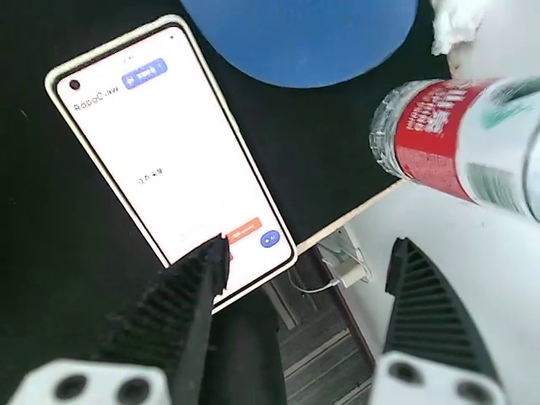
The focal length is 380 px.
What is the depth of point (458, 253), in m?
0.439
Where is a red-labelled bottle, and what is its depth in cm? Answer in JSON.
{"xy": [460, 143], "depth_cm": 17.9}
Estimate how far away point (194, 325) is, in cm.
9.8
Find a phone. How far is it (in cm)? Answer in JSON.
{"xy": [160, 143], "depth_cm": 21.1}
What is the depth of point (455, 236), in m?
0.429
